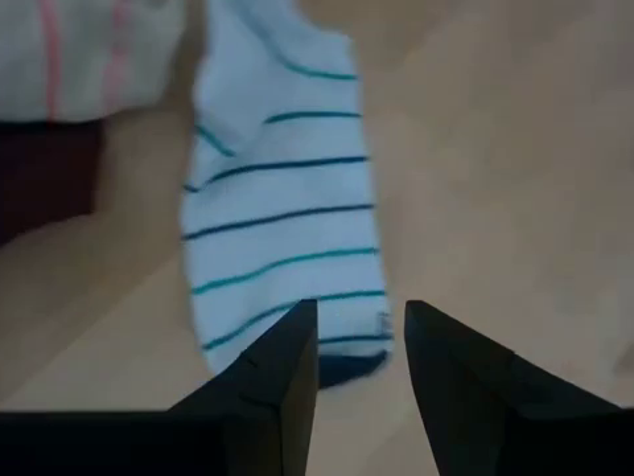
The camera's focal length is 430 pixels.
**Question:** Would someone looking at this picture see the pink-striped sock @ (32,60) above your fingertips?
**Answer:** yes

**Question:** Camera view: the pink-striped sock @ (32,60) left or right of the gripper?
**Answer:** left

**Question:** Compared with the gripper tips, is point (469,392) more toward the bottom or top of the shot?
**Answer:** bottom

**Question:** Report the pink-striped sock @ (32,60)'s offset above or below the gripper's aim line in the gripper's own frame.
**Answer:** up by 6.3 cm

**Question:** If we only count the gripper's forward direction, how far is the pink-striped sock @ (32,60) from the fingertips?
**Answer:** about 4.2 cm

